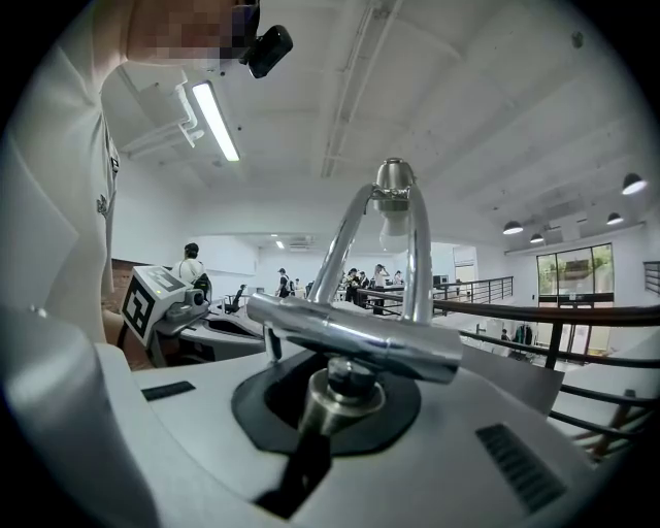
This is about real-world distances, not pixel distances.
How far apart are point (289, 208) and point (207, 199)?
193.5 cm

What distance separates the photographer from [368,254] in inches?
216.60

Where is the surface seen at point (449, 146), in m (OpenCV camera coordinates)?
(2.350, -2.317, 2.238)

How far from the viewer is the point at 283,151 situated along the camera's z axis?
2.448m

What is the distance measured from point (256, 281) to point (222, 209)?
335.6 cm

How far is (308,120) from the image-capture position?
73.51 inches

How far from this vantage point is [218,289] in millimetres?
4281

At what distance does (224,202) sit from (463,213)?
261.75 inches

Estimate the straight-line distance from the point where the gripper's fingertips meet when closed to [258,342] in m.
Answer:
0.100

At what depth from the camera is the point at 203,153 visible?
1995 millimetres

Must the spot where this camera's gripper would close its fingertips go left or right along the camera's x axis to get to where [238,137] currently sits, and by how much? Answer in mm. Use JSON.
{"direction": "left", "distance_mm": 1574}

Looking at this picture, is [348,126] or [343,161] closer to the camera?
[348,126]

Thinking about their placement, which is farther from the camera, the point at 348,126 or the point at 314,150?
the point at 314,150

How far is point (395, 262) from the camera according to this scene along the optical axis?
555.5 centimetres

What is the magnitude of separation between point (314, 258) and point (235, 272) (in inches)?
118.03

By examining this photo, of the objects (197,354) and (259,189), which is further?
(259,189)

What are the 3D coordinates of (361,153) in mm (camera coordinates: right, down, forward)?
(594, -2197, 2720)

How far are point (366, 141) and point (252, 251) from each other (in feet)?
18.355

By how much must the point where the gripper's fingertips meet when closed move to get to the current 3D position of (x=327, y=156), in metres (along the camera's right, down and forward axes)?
(-0.077, -2.072, 2.511)

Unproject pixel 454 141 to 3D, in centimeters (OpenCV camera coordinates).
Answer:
(237.2, -234.1, 207.9)

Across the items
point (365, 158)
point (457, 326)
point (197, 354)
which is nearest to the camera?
point (197, 354)

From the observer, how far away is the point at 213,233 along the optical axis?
281.3 centimetres

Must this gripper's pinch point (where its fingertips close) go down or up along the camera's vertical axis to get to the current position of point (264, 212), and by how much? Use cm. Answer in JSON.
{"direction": "up", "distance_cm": 108.6}

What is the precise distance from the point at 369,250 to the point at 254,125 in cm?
478.7

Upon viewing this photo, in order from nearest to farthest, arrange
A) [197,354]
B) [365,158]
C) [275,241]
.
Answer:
[197,354] → [365,158] → [275,241]

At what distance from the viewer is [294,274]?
5.927m

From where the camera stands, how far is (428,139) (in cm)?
219.3
